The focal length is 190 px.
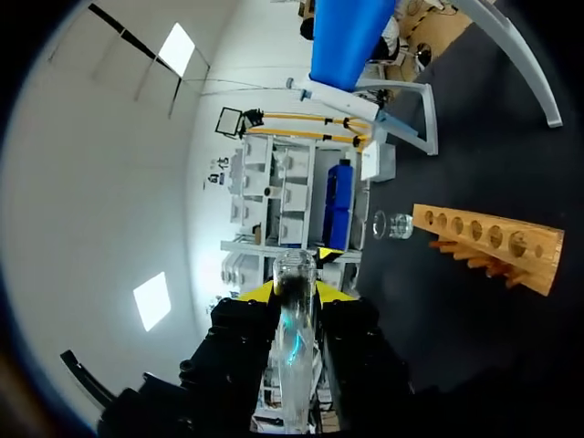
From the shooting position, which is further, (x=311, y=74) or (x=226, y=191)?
(x=226, y=191)

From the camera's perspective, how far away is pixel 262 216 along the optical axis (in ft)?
6.163

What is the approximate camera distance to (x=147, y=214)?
1665mm

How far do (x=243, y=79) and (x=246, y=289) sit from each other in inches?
110.77

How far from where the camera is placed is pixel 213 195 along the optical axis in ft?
7.925

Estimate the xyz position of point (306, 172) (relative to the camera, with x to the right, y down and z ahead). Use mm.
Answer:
(100, -386, 1827)

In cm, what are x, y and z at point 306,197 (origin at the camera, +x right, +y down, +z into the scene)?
(9.8, -14.6, 180.7)

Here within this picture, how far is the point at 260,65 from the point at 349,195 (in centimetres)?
230.5

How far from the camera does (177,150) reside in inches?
81.54

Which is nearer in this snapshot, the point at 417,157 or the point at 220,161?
the point at 417,157

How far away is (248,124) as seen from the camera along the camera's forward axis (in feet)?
6.104

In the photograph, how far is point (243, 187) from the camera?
1903 millimetres

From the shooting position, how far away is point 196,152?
2357 mm

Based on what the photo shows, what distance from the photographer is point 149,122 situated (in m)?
1.425

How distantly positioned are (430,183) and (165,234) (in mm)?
2604

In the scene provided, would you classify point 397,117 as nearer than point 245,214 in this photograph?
Yes

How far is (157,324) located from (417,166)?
9.489ft
